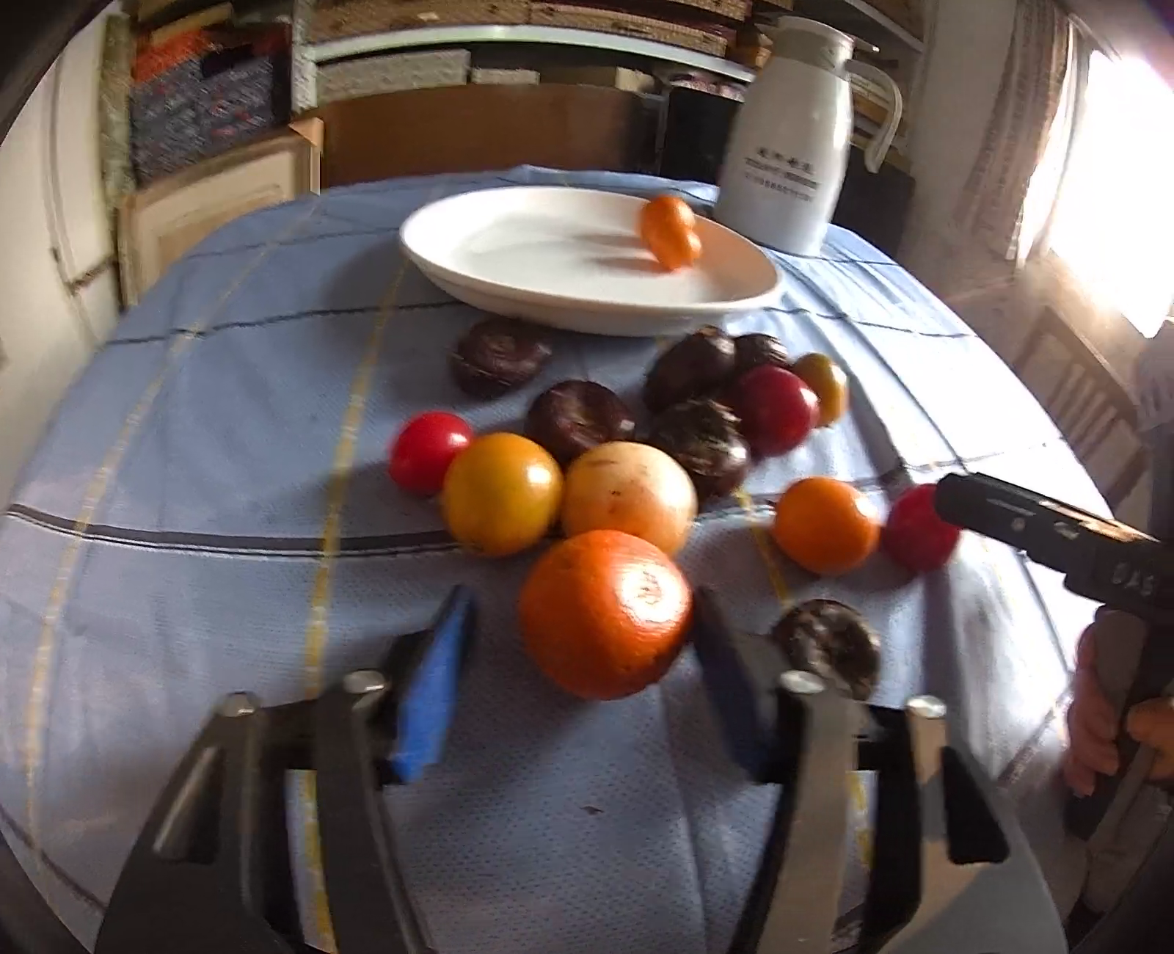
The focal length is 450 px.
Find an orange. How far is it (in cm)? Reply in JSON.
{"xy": [605, 604], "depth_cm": 9.7}
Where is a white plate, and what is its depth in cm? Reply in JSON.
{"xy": [556, 256], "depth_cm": 30.1}
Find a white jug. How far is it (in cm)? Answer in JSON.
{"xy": [784, 166], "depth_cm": 35.1}
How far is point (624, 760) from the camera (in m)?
0.11
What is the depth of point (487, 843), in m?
0.09
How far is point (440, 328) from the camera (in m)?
0.23
